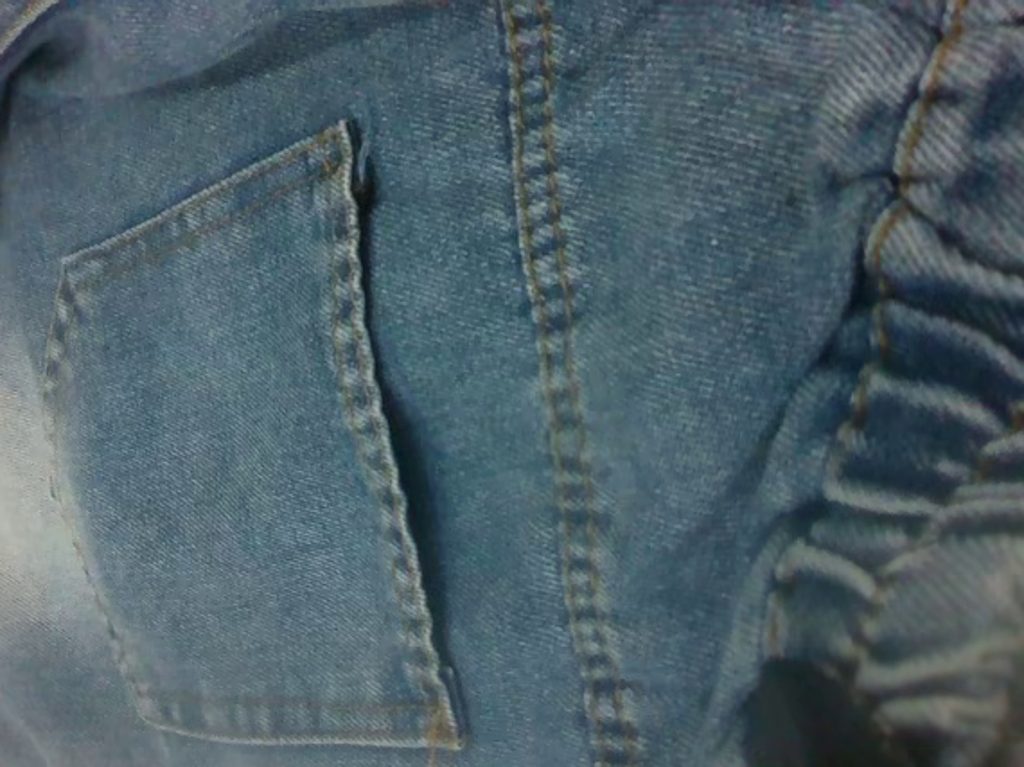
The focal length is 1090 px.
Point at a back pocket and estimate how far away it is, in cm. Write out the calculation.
Location: (227, 485)
Endpoints: (182, 203), (282, 743)
Apparent size = √((282 - 182)² + (743 - 203)²) = 549 px
Real size ≈ 12.2 cm
Depth = focal length · real size / apparent size = 1090 · 12.2 / 549 = 24.2 cm
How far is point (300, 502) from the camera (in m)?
0.228
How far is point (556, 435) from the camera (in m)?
0.184
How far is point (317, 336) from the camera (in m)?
0.215
